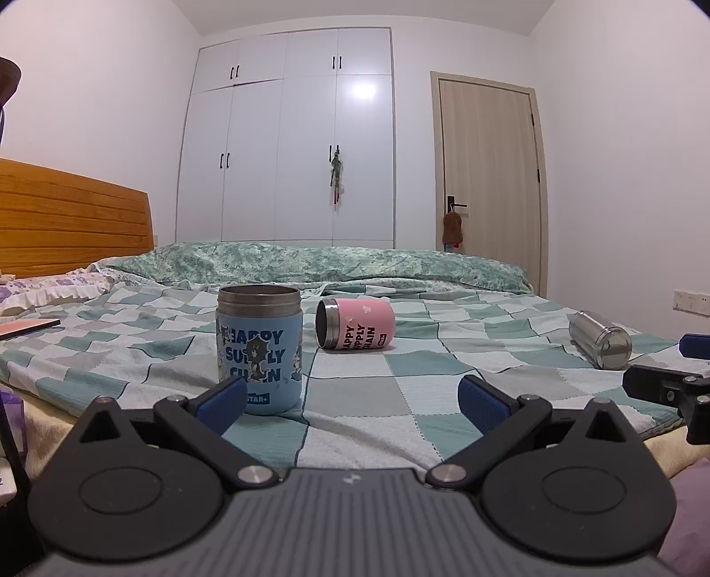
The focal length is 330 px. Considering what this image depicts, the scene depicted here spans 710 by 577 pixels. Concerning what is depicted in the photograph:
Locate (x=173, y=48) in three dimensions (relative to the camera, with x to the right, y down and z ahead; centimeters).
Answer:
(-143.4, -199.0, 181.4)

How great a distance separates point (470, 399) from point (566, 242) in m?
2.472

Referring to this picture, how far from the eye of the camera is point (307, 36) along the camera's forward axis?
7.020 feet

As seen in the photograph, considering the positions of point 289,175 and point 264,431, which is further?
point 289,175

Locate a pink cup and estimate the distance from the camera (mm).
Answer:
(355, 323), 496 mm

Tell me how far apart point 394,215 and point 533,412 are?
2.302 m

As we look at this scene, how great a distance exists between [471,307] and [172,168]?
96.09 inches

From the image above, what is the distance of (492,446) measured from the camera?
2.81 inches

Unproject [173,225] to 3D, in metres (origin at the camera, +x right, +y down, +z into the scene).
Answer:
(-1.425, -0.566, 2.333)

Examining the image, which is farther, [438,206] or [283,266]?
[438,206]

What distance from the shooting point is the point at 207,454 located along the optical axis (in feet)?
0.219

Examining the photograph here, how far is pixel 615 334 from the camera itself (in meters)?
0.346

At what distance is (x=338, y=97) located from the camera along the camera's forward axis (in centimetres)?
220.6

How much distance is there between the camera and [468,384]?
0.435ft

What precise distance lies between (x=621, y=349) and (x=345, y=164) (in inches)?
87.32

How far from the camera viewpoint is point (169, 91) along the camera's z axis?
195.0 centimetres

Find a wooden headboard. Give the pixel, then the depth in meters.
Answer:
(71, 221), 1.171 meters

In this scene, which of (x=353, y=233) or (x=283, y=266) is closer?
(x=283, y=266)

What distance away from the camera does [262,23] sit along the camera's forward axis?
212.6cm

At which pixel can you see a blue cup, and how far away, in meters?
(260, 351), 0.267 meters

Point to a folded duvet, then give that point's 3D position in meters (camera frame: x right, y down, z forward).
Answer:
[333, 263], at (-0.068, -0.117, 1.197)

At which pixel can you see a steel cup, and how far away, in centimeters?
(600, 339), 35.8 centimeters
